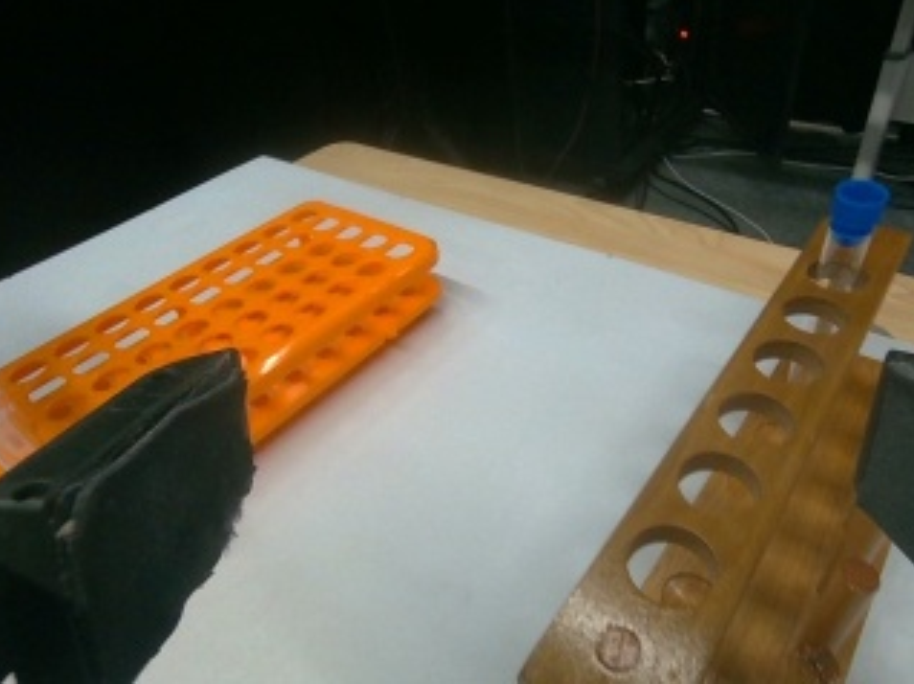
### In camera depth, does carrying the blue cap at 863,196 to the orange rack at 317,285 take it farther from the lens or closer to the lens?
farther

### Pick the blue cap at 863,196 as your reference: is the orange rack at 317,285 to the left or to the right in the frame?
left

### Does the blue cap at 863,196 have a width below 0.032 meters? (yes/no)
Yes

